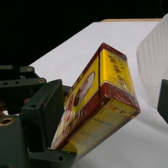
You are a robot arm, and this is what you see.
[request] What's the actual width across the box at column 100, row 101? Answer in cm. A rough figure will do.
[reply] About 7 centimeters across.
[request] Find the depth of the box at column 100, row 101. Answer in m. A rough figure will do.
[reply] That's 0.08 meters.
